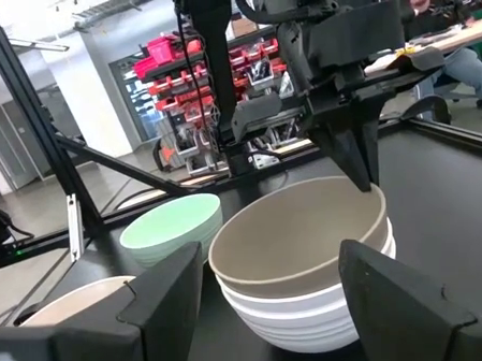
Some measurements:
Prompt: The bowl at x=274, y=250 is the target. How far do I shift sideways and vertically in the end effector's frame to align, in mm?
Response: right by 25, down by 112

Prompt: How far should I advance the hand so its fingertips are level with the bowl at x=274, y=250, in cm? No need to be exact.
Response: 20

